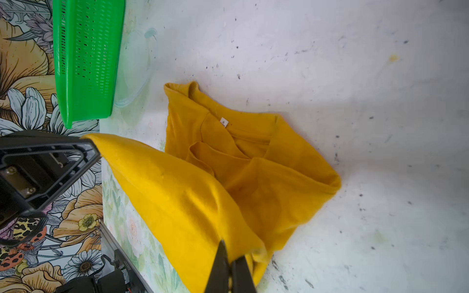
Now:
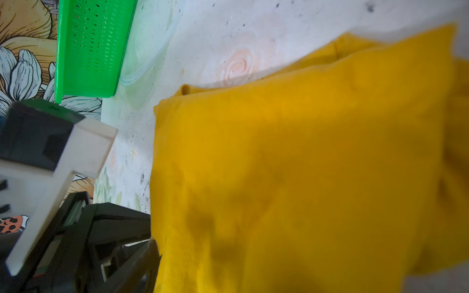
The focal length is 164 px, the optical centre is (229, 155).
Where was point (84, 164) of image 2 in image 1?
moved
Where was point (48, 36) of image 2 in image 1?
[47, 73]
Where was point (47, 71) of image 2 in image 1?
[50, 102]
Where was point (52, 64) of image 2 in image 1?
[53, 95]
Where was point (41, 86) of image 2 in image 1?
[46, 115]
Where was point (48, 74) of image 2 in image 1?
[51, 104]
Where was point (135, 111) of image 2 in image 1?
[131, 127]
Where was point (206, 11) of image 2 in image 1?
[172, 62]
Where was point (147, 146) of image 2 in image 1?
hidden
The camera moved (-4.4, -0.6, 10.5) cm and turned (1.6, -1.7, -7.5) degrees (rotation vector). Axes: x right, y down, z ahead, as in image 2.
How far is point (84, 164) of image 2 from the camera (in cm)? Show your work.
Same point in image 1: it moved, so can't triangulate
Depth by eye: about 9.9 cm
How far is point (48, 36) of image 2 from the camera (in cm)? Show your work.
Same point in image 1: (47, 73)
Lens distortion: small, but non-square pixels can throw off triangulation
Depth by eye: about 43.4 cm
